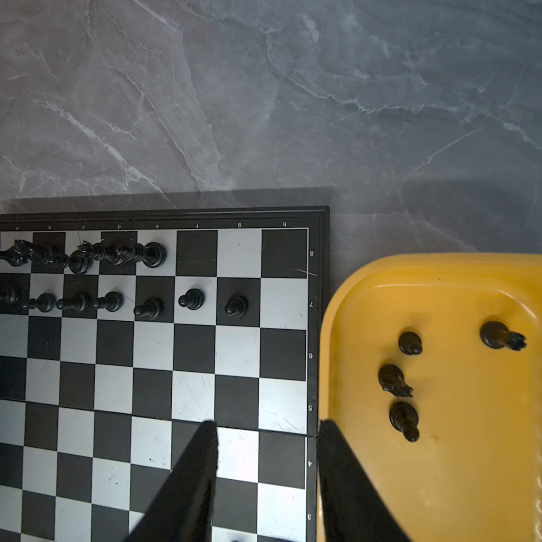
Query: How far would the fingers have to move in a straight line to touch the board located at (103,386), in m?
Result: 0.217 metres
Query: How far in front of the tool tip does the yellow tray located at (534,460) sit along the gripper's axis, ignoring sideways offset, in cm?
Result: 6.5 centimetres
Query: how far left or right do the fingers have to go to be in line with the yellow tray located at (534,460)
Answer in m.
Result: 0.185 metres to the right
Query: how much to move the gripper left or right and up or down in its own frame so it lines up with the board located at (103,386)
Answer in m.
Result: 0.135 metres to the left, then 0.115 metres down
